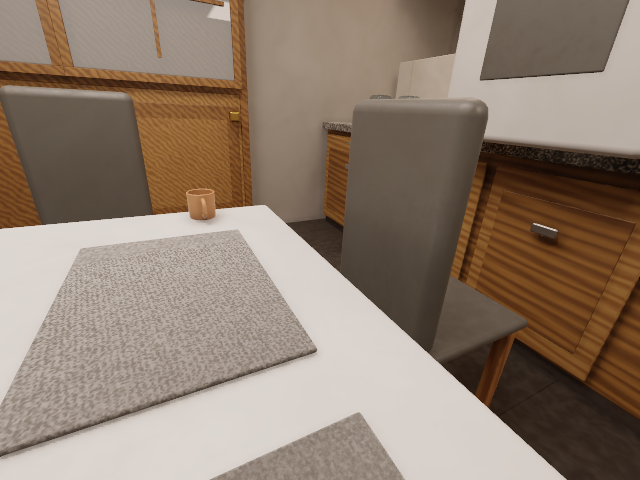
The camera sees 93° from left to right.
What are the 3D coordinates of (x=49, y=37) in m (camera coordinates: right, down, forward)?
(-1.520, -1.138, 1.697)

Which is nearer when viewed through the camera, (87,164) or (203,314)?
(203,314)

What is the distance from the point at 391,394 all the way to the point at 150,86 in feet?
7.805

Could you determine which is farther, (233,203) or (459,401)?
(233,203)

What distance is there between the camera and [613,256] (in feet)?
3.502

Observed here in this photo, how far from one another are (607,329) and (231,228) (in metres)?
1.386

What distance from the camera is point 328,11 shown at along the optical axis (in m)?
2.487

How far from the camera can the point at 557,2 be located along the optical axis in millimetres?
918

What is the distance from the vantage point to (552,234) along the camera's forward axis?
1187mm

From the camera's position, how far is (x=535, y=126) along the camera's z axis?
1.023m

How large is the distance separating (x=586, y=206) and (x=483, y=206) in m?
0.437

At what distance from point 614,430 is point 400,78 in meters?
2.849

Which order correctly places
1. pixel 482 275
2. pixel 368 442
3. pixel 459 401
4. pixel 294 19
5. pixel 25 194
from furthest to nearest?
pixel 294 19, pixel 25 194, pixel 482 275, pixel 459 401, pixel 368 442

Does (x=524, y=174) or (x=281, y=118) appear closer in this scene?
(x=524, y=174)

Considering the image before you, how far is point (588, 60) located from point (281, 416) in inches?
47.72

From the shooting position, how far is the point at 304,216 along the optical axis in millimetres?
3102

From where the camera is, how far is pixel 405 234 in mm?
736

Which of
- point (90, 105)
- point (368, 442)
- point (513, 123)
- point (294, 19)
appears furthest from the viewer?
point (294, 19)

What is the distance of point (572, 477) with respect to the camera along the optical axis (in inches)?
38.10

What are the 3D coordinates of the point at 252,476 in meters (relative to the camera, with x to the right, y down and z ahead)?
(-0.059, 0.206, 0.262)

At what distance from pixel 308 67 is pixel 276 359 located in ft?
8.960

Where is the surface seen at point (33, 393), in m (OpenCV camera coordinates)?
(-0.310, 0.166, 0.327)

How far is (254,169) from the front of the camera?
269.4 centimetres
